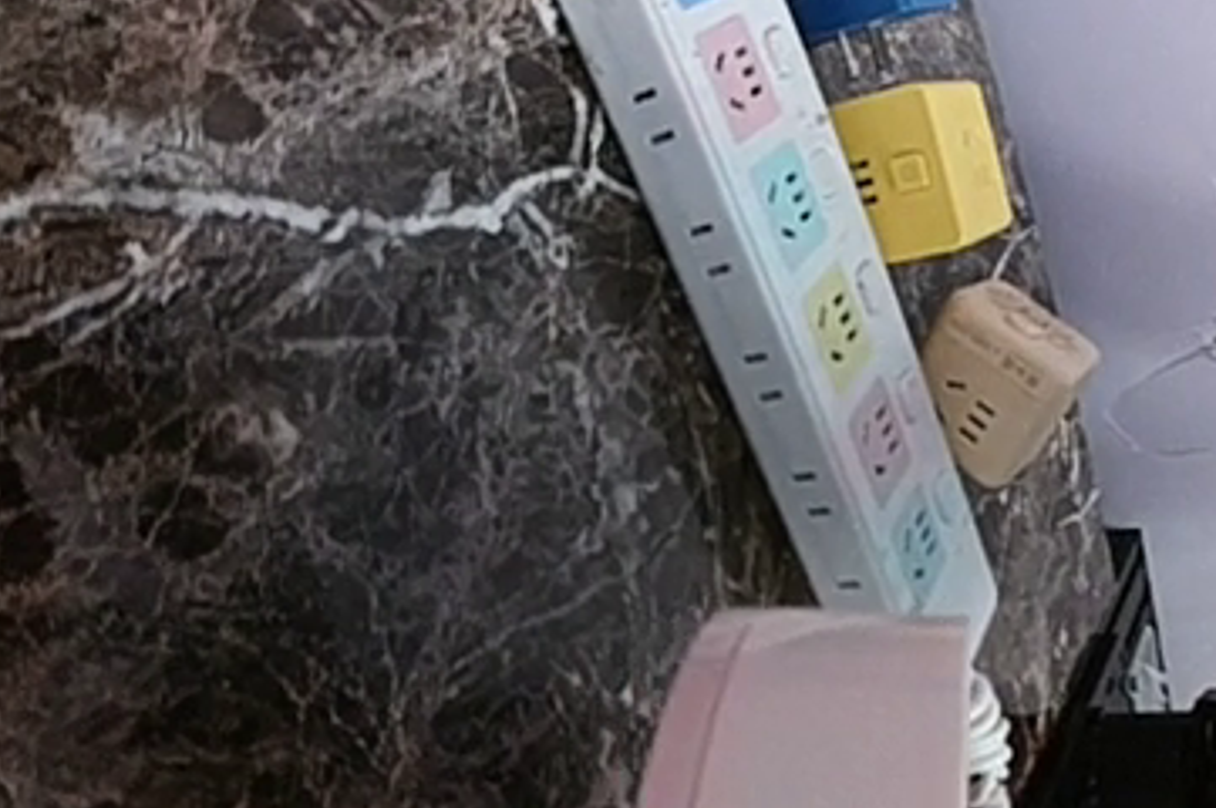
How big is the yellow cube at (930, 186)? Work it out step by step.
Physical size ≈ 5.7 cm
Edge pixels: (903, 88), (949, 250)
Apparent size = √((949 − 903)² + (250 − 88)²) = 168 px
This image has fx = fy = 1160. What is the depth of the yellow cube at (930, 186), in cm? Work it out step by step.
Depth = focal length × physical size / apparent size = 1160 × 5.7 / 168 = 39.4 cm
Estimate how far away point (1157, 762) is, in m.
0.569
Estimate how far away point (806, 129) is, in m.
0.352
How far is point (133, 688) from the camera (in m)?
0.188
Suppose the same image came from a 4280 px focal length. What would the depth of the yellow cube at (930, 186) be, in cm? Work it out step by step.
Depth = focal length × physical size / apparent size = 4280 × 5.7 / 168 = 145.2 cm
